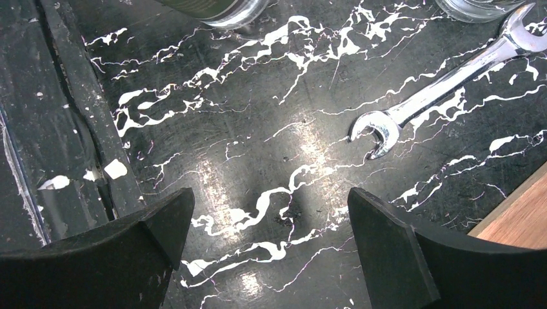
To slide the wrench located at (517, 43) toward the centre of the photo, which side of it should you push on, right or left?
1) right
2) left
1) right
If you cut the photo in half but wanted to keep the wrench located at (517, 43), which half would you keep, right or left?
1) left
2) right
2) right
